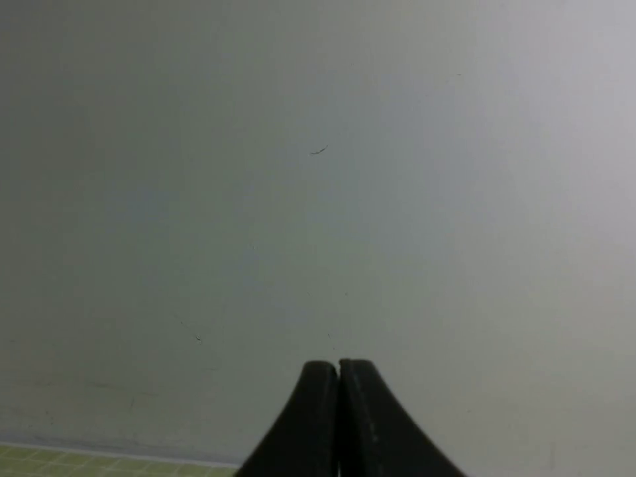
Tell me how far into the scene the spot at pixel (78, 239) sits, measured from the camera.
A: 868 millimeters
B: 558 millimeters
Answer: A
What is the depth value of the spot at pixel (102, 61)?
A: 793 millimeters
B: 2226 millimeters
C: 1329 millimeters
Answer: A
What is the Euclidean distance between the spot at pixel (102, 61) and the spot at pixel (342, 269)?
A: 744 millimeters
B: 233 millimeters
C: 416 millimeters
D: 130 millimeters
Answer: C
